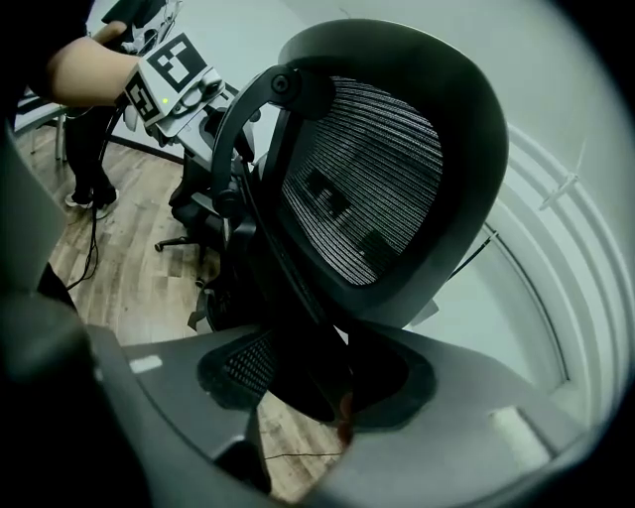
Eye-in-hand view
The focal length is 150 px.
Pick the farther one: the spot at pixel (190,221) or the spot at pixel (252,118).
The spot at pixel (252,118)
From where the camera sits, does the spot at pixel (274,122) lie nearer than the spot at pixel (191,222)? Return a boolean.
False
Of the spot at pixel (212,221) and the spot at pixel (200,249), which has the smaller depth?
The spot at pixel (212,221)
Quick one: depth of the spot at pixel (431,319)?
102.4 centimeters
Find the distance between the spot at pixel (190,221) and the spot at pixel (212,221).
12.5 centimeters
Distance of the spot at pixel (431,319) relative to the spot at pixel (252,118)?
226.6 centimeters
